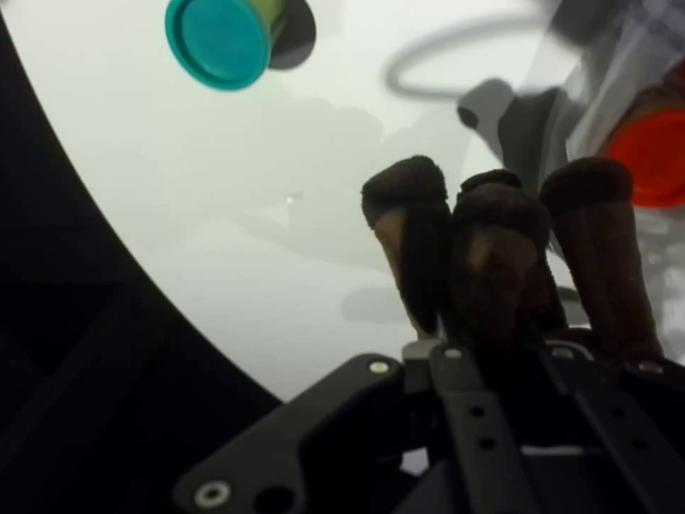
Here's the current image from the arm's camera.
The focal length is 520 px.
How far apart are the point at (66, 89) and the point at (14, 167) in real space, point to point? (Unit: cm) 127.0
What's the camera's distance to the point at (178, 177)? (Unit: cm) 41.0
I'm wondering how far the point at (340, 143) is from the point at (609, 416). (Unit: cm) 28.3
